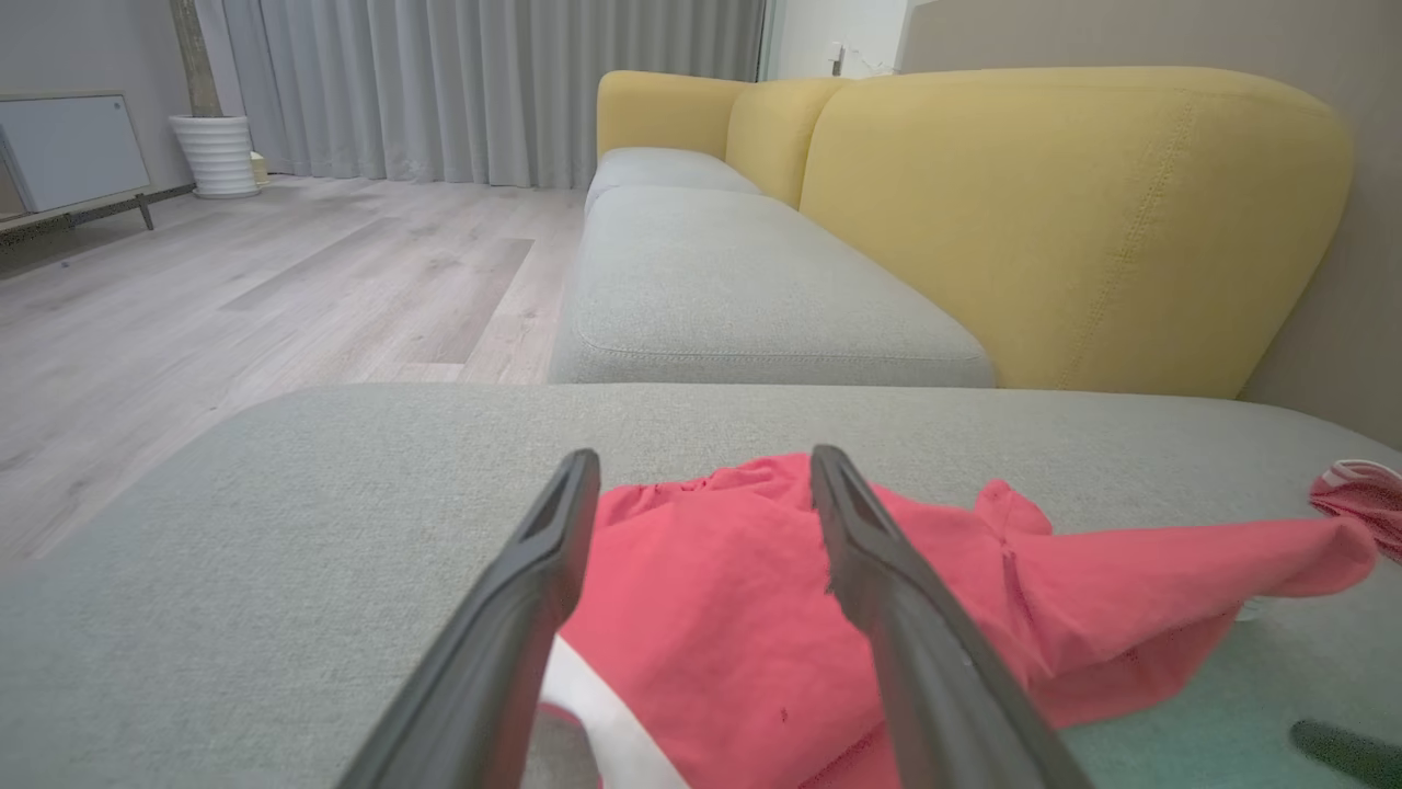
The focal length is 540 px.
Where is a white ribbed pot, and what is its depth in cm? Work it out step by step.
Location: (216, 144)
Edges: (187, 160), (251, 149)
Span in pixels = sqrt((251 - 187)^2 + (160 - 149)^2) = 65 px
True span ≈ 28.6 cm
Distance = focal length * true span / span in pixels = 540 * 28.6 / 65 = 237.6 cm
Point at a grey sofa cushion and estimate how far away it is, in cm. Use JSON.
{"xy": [723, 294], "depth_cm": 69.3}
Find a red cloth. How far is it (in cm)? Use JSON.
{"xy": [708, 628], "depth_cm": 16.1}
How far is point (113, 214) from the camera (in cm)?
208.7
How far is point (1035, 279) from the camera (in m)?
0.67
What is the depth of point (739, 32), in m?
3.19
